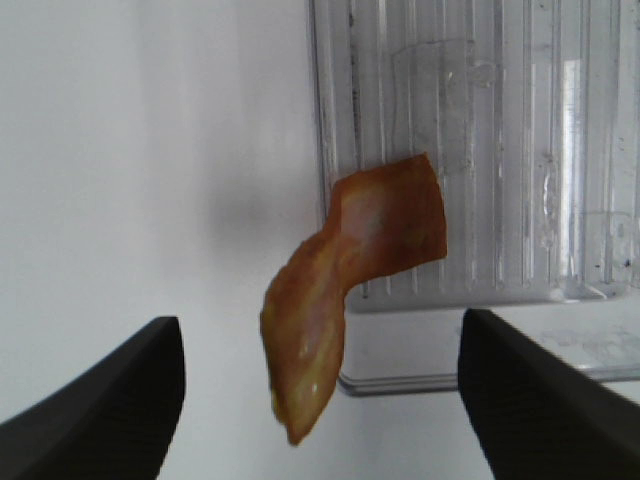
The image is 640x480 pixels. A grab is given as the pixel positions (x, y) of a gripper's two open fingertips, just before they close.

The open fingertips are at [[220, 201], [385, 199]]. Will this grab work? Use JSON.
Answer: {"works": false, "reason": "slips"}

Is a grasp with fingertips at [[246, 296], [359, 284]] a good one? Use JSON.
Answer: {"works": true}

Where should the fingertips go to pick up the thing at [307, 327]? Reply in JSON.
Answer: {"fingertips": [[231, 313], [376, 310]]}

